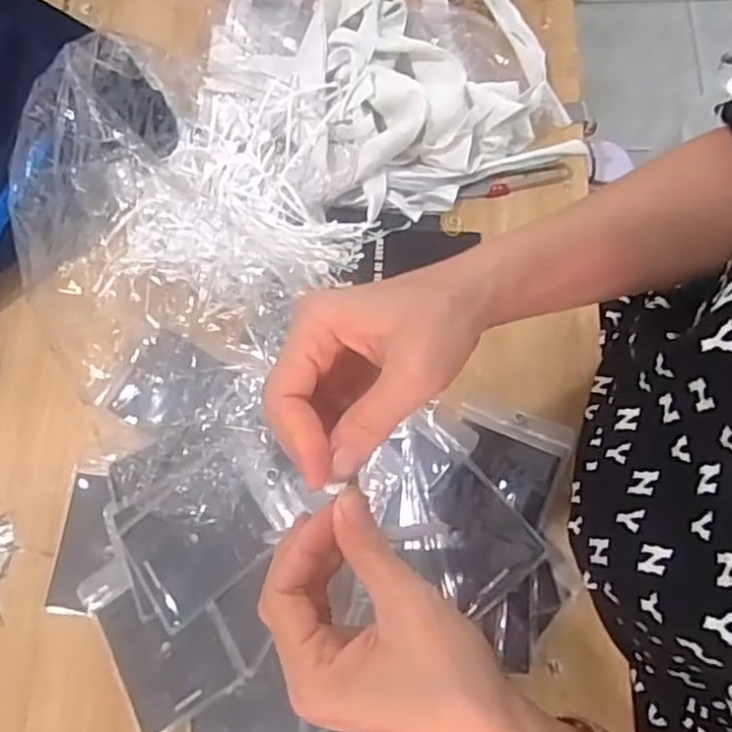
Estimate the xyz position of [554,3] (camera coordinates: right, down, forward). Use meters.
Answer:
(0.178, -0.343, 0.641)

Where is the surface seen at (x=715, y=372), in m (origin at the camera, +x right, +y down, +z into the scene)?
(0.147, 0.002, 0.291)

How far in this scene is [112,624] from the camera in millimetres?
517

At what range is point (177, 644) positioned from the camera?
500mm

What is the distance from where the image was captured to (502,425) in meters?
0.54

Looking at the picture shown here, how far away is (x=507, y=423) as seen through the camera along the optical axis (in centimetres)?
53.6

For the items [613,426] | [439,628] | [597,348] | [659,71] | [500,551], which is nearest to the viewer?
[439,628]

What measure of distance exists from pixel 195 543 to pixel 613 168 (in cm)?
53.1

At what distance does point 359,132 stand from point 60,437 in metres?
0.35

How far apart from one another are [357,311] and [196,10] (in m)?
0.52

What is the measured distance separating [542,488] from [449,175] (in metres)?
0.27

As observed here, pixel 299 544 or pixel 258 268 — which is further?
pixel 258 268

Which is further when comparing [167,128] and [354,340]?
[167,128]

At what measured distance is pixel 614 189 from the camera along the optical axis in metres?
0.35

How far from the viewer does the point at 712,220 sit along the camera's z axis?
342mm

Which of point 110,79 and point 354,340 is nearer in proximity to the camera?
point 354,340

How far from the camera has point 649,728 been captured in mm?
472

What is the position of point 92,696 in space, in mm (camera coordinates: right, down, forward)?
(-197, 237, 517)

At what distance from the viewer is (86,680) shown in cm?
51.9

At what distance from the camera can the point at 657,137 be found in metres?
1.43

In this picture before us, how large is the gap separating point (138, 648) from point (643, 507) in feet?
1.18

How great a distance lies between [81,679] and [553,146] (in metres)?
0.56

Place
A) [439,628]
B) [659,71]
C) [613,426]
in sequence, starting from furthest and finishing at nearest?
[659,71] > [613,426] > [439,628]
